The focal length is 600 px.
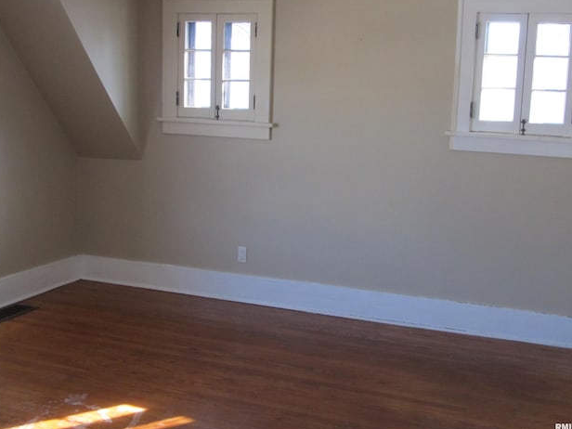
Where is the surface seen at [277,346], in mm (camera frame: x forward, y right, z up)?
(3596, -52, -786)

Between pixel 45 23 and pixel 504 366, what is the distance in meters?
3.38

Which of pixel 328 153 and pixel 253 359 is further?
pixel 328 153

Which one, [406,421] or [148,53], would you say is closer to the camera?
[406,421]

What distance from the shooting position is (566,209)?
145 inches

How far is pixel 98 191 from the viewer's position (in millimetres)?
4745

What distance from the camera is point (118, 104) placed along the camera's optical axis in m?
4.22

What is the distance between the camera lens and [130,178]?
4.64m

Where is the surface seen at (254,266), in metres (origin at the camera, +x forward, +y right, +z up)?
(4.37, -0.22, -0.37)

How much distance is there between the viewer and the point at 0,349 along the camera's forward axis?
3411 mm

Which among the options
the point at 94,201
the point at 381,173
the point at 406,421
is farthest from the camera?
the point at 94,201

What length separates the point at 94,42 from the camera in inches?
153

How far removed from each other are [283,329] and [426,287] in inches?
38.8

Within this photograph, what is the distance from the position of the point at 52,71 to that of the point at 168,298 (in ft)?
5.76

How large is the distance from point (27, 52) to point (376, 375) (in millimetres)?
3003

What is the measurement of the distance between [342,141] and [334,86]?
366 millimetres

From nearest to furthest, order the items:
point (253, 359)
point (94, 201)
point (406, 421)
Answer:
point (406, 421), point (253, 359), point (94, 201)

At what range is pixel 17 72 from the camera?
160 inches

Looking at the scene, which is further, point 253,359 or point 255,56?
point 255,56

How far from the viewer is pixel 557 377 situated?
10.8 ft

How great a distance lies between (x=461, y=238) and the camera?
3.88 meters

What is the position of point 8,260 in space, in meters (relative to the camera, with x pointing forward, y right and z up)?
(4.16, -1.90, -0.31)

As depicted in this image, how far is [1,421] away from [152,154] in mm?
2332
